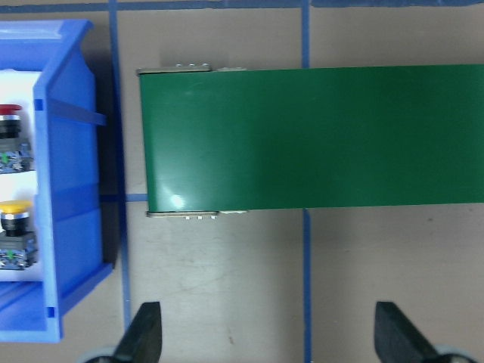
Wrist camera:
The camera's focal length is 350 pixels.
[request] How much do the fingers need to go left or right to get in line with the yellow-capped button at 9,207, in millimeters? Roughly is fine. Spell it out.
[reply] Two hundred eighty-two millimetres to the left.
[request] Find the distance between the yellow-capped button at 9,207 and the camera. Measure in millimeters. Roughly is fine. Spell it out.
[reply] Three hundred ninety-nine millimetres.
